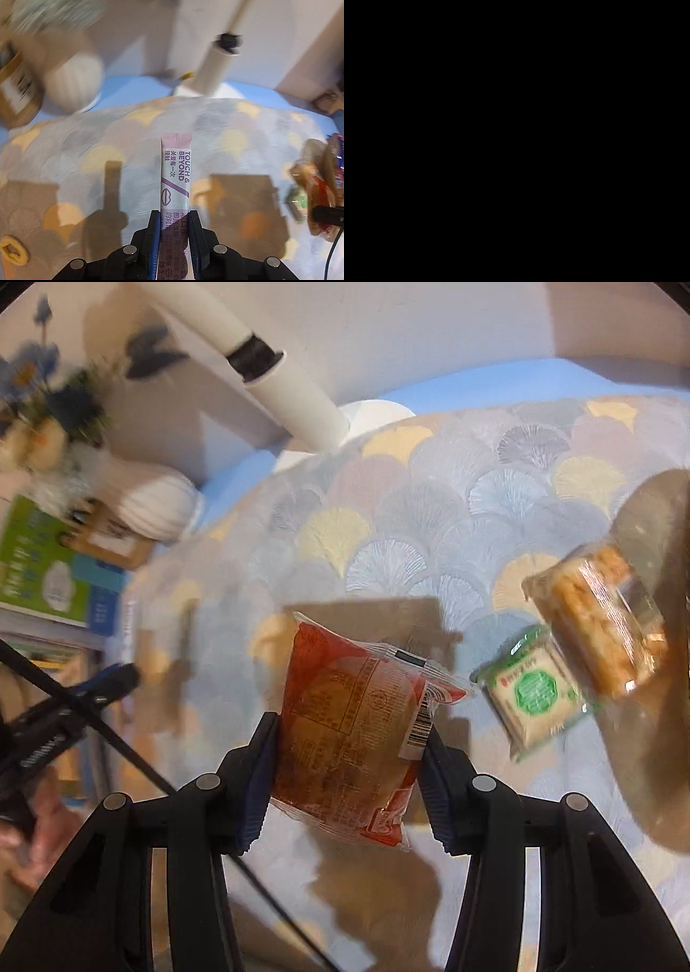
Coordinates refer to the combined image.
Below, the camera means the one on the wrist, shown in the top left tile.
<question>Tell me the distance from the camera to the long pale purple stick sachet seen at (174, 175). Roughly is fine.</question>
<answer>12 cm</answer>
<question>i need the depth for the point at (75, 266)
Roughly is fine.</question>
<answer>5 cm</answer>
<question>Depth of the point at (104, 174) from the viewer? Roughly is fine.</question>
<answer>21 cm</answer>
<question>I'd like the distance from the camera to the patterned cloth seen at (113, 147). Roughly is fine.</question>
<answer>23 cm</answer>
